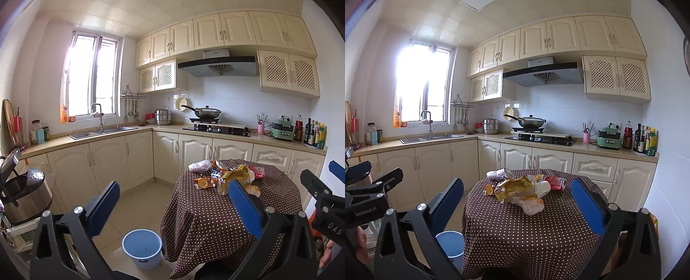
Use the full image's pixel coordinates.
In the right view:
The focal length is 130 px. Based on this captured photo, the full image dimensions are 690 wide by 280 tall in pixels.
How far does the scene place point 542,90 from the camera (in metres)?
1.733

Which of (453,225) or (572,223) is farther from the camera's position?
(453,225)

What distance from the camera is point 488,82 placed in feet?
6.190

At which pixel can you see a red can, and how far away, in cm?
[556,183], 52.8 cm

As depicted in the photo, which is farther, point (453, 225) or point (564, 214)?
point (453, 225)

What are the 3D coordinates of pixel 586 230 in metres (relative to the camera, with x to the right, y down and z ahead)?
(0.191, 0.248, 0.269)

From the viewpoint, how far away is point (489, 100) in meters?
2.013

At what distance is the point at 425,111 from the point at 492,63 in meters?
1.147

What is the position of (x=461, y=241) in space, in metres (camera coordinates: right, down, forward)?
(-0.384, 0.698, 0.673)

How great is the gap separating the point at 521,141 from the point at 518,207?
99.9cm

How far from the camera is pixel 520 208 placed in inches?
15.65

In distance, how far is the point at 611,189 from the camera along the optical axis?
879 mm

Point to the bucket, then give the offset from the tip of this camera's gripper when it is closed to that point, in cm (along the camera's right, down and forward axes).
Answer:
[451,243], offset (-48.1, 70.9, 53.2)

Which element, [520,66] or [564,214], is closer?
[564,214]

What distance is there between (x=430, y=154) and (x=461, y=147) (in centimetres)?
42.0

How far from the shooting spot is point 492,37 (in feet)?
5.219

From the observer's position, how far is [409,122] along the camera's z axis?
1.360 meters

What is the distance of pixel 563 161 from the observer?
1.123 m

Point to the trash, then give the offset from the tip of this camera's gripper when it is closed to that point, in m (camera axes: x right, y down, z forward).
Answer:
(523,189), offset (0.020, 0.118, 0.273)

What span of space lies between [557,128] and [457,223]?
161.9 cm
